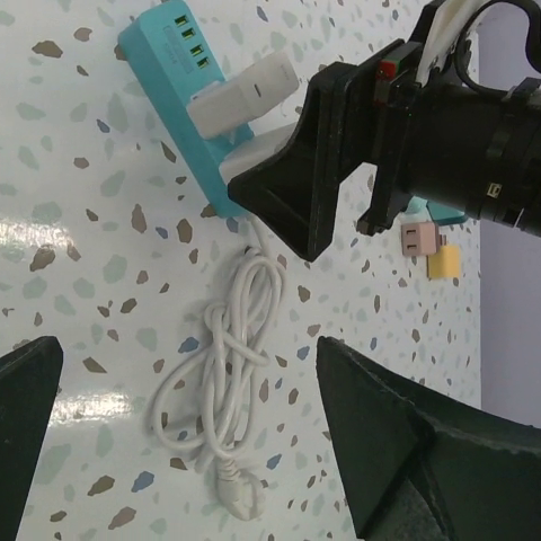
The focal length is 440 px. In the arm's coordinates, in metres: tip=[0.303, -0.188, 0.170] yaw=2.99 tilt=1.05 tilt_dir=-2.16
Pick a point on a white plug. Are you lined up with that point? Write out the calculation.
White plug: at (230, 104)
Going straight down, the gripper lands at: (43, 326)
Gap right in the image ≈ 0.094 m
Gap up in the image ≈ 0.145 m
Image right, in the arm's axes = (cos(yaw), sin(yaw)) = (cos(2.99), sin(2.99)) = (-0.989, 0.151)
Image up, in the arm's axes = (-sin(yaw), cos(yaw)) = (-0.151, -0.989)
Move = gap right × image right + gap up × image up = 0.094 × (-0.989, 0.151) + 0.145 × (-0.151, -0.989) = (-0.115, -0.129) m
Target = tip + move = (0.303, -0.188) + (-0.115, -0.129) = (0.188, -0.317) m
Length of the move = √((-0.115)² + (-0.129)²) = 0.173 m
Lined up (within 0.02 m)? 0.173 ≥ 0.02, so no
